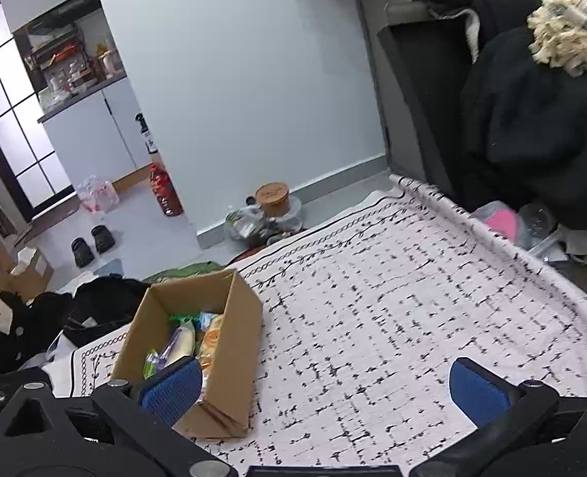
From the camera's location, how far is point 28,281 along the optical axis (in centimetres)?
169.4

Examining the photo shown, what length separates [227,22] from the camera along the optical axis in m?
1.264

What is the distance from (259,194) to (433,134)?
1.071m

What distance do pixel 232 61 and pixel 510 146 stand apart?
1177mm

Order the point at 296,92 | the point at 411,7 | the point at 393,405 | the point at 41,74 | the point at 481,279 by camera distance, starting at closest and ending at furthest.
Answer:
the point at 393,405 < the point at 481,279 < the point at 411,7 < the point at 296,92 < the point at 41,74

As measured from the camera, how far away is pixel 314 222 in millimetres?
1596

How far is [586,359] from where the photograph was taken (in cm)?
32.1

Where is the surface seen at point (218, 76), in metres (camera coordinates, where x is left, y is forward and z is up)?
(0.291, 1.364, 0.613)

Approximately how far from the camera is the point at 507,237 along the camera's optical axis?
0.490 metres

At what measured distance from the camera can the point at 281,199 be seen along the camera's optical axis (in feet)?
4.918

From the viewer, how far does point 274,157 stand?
159.5 centimetres

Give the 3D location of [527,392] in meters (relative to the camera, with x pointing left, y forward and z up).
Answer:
(-0.056, 0.076, -0.037)

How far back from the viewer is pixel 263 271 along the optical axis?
64.1 cm

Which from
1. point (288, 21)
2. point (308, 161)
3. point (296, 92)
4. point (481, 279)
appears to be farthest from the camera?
point (308, 161)

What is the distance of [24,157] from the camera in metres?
2.622

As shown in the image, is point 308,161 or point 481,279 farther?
point 308,161

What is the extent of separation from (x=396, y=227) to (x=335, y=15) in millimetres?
1147

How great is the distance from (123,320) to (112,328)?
61 mm

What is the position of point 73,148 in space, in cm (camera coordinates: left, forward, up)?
(153.1, 232.3, 64.0)

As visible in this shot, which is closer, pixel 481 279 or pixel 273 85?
pixel 481 279

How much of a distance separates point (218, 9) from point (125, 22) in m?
0.345

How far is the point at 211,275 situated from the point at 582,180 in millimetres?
513
